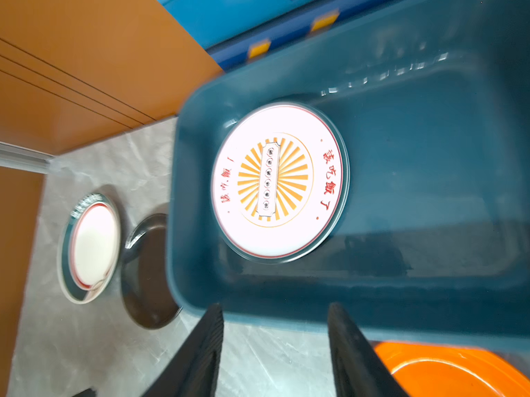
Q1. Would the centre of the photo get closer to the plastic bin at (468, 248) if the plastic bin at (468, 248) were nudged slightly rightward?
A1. no

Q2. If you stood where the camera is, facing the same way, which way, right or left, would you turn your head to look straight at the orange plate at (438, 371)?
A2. right

